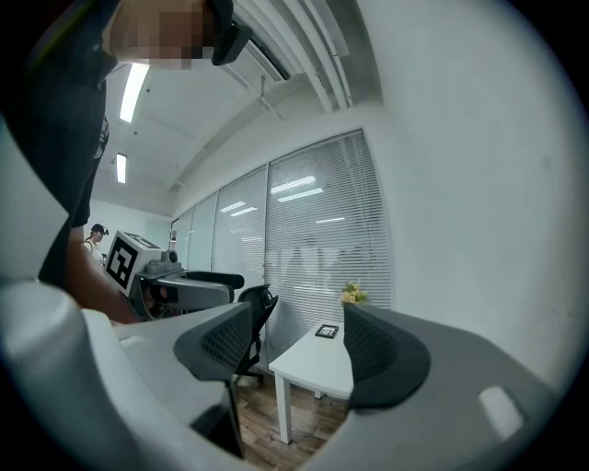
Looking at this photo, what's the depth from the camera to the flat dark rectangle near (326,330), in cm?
Approximately 80.5 cm.
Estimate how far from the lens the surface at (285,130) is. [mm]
Approximately 1544 mm.
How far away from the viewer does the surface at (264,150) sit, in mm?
Approximately 1669 mm.
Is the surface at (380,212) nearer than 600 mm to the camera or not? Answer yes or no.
No.
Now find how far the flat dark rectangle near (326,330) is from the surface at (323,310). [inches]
Approximately 9.2 in.
